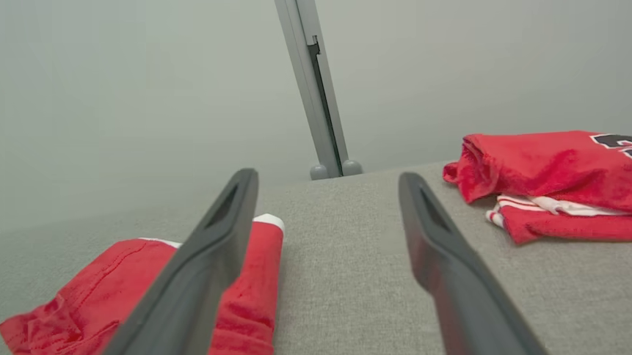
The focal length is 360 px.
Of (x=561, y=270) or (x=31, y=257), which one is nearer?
(x=561, y=270)

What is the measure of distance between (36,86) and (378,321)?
888 mm

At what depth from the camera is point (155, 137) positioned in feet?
2.619

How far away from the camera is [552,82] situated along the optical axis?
24.27 inches

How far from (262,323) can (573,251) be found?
0.768 ft

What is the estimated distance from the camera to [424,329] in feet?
0.772

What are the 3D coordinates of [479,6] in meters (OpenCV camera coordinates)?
(0.274, -0.287, 0.576)

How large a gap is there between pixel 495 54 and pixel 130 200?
2.843 ft

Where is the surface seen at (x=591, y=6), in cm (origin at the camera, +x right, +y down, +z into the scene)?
(45.3, -28.2, 54.8)

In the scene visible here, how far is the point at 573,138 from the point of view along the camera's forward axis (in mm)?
336

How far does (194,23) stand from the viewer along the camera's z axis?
2.164 feet

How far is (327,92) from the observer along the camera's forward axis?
27.24 inches

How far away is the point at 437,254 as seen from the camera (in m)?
0.079

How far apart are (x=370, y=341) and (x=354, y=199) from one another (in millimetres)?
185

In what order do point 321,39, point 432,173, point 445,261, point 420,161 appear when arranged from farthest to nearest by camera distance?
point 420,161
point 321,39
point 432,173
point 445,261

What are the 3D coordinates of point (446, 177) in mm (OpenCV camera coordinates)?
(140, 0, 380)

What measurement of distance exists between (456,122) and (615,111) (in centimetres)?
28.6

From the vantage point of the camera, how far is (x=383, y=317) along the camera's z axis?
0.251 metres

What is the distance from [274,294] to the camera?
267 mm

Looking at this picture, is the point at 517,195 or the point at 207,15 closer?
the point at 517,195

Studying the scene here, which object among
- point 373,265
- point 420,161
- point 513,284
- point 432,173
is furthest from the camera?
point 420,161

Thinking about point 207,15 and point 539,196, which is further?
point 207,15

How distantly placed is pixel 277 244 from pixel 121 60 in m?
0.624
